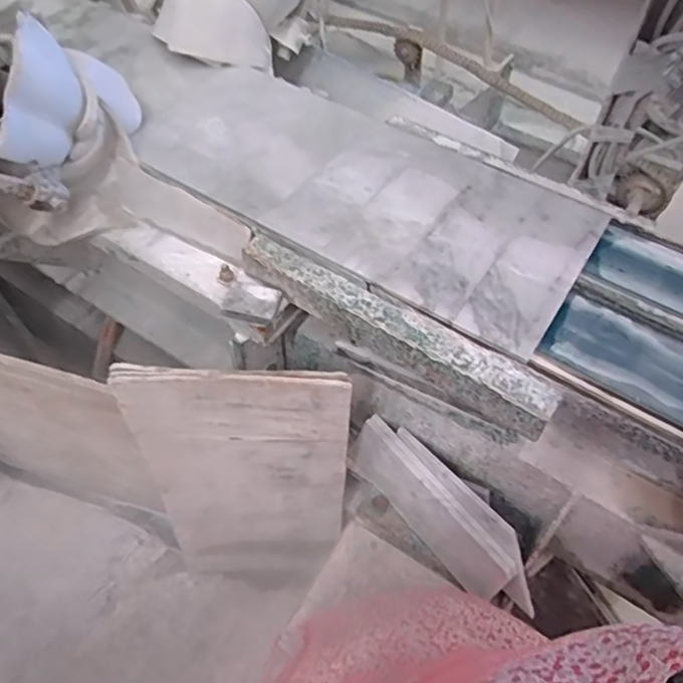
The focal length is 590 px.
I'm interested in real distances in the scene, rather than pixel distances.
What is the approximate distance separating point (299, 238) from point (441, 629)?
20.15 inches

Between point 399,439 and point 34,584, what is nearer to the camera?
point 399,439

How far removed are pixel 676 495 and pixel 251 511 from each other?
0.663m

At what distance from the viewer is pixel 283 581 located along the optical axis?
1.254m

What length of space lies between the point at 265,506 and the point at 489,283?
1.823 feet

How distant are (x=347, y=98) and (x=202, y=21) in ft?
1.034

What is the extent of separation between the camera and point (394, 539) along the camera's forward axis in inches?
36.99

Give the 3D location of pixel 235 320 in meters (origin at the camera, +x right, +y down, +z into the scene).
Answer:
(-0.148, -0.029, 0.823)

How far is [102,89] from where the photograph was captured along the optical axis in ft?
2.877

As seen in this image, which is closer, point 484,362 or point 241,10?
point 484,362

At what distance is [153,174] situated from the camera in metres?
0.875

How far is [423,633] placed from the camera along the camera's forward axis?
0.616 metres

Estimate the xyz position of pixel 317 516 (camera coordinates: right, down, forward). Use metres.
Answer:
(-0.043, 0.321, 1.076)

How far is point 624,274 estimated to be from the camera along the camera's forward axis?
31.47 inches

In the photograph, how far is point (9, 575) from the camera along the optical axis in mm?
1242

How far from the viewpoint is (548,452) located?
2.631 feet

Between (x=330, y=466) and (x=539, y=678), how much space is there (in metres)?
0.671

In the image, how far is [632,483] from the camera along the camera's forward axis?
77.9 cm

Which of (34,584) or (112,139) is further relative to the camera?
(34,584)

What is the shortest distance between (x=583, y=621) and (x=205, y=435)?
66.1cm

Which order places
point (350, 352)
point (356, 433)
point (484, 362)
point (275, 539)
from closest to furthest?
point (484, 362)
point (350, 352)
point (356, 433)
point (275, 539)

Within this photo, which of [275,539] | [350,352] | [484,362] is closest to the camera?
[484,362]

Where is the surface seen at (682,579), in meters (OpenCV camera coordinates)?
(0.412, 0.287, 0.710)
